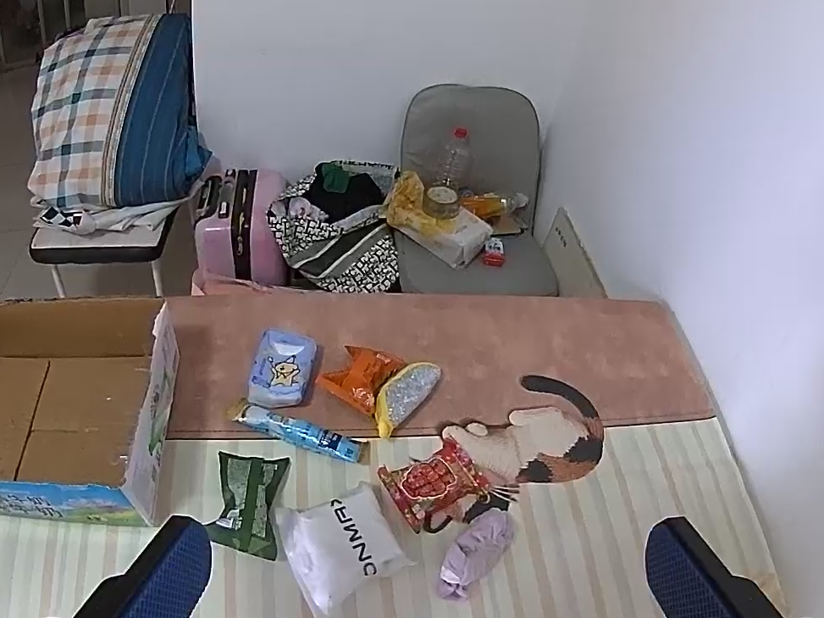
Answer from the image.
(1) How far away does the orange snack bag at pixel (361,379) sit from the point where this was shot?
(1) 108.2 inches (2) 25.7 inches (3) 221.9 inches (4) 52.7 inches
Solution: 2
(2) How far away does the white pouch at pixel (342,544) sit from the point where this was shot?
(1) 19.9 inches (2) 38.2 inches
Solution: 1
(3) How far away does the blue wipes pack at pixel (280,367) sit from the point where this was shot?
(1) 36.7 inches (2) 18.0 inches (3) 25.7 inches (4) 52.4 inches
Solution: 3
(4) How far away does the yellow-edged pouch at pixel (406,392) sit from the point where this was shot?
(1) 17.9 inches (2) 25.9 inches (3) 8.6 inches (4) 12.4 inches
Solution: 2
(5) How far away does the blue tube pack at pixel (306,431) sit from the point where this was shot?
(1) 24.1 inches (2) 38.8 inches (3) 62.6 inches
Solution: 1
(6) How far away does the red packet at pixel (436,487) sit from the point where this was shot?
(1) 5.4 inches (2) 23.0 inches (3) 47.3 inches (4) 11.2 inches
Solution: 2
